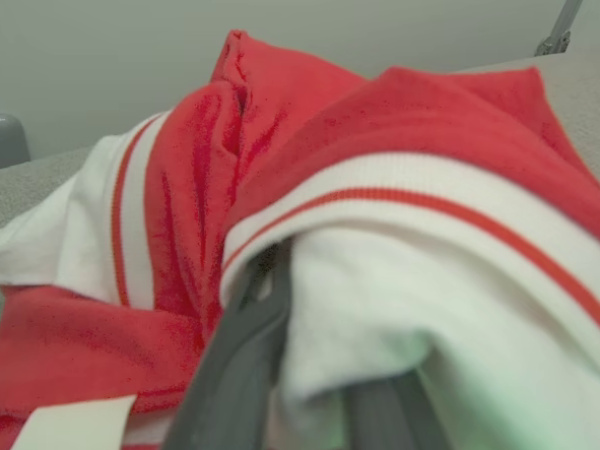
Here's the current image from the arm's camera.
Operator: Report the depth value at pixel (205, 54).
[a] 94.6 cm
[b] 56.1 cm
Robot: [b]
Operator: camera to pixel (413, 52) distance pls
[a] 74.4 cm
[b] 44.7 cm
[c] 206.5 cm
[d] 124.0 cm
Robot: [a]
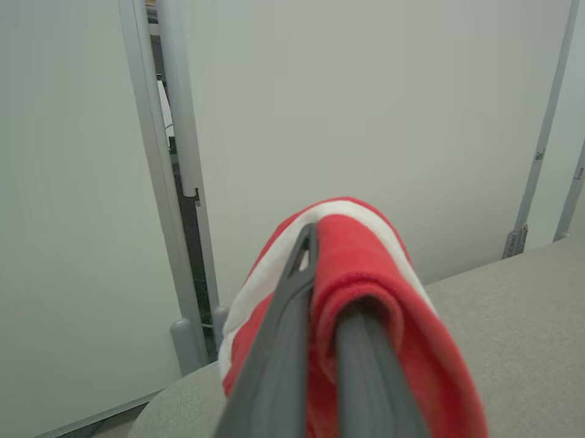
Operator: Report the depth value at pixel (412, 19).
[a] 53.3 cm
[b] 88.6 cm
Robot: [a]
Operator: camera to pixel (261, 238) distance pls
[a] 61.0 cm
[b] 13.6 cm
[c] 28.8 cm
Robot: [a]
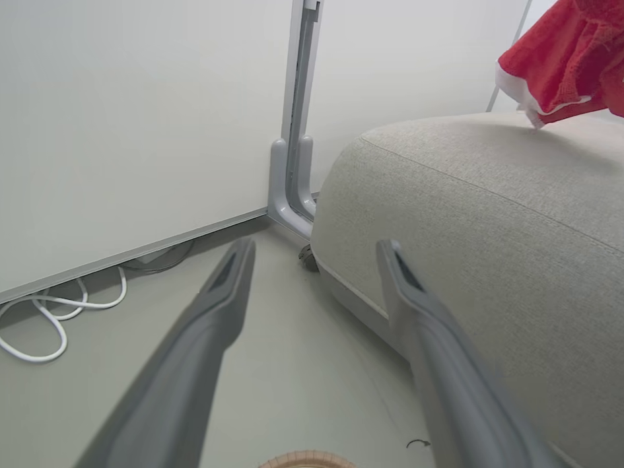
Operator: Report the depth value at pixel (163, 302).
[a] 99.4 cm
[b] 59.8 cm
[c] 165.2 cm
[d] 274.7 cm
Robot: [b]
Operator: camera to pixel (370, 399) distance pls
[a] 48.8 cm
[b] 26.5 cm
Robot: [a]
